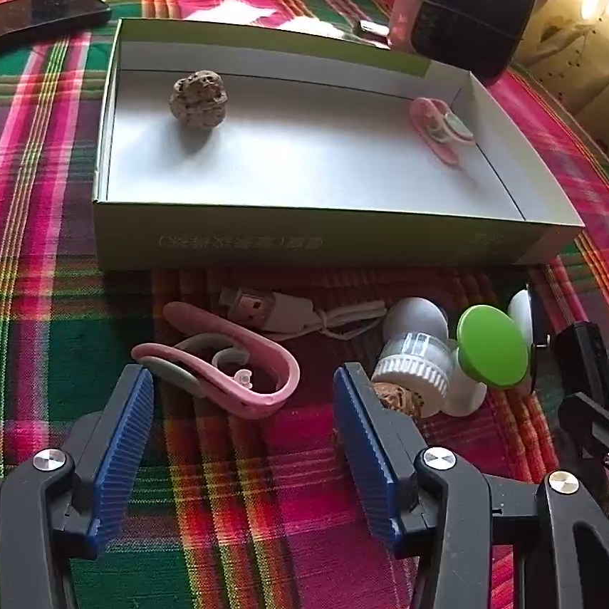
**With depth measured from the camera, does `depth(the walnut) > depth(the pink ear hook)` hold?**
yes

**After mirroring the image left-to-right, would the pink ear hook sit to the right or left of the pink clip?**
right

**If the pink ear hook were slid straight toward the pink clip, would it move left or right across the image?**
right

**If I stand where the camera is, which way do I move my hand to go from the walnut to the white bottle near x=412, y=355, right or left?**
right

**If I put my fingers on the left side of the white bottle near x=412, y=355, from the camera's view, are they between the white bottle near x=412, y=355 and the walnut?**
yes

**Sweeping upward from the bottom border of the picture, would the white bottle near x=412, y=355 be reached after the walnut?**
no

